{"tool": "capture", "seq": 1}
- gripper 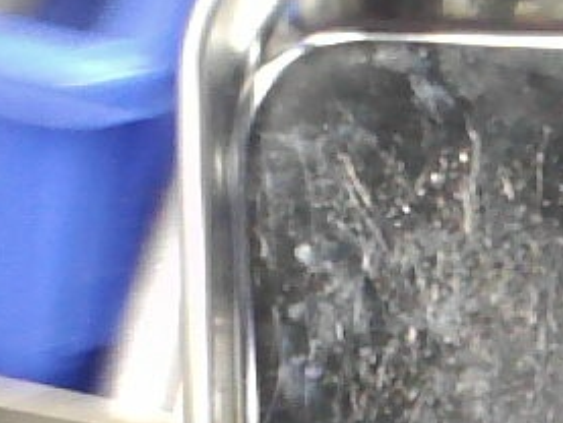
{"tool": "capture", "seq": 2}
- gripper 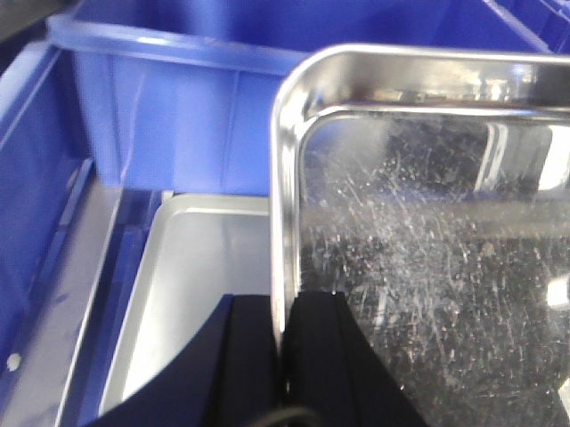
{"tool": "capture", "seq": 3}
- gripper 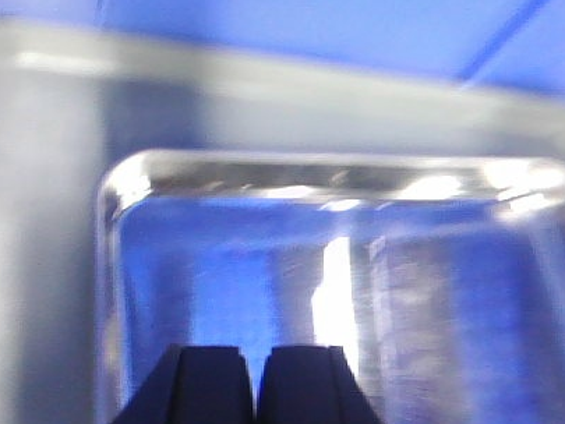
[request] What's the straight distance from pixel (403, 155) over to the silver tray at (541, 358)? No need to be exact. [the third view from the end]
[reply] around 39 mm
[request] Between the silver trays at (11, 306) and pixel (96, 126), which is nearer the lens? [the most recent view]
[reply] the silver trays at (11, 306)
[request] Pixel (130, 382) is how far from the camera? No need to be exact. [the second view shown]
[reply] around 312 mm
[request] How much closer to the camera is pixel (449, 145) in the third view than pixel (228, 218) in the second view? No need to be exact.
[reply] 72 mm
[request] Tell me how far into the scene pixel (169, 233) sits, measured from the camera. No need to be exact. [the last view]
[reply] around 290 mm
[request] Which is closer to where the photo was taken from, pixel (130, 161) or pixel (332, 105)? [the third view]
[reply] pixel (130, 161)
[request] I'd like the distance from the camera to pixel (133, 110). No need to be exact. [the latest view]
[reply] around 302 mm
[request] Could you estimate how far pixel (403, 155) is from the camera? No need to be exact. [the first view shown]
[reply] around 162 mm
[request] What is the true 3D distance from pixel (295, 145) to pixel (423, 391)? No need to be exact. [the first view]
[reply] around 43 mm
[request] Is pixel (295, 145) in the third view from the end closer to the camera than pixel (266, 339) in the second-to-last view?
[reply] no
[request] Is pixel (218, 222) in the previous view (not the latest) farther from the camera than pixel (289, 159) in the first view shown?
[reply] yes
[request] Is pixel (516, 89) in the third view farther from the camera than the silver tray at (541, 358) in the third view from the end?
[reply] yes
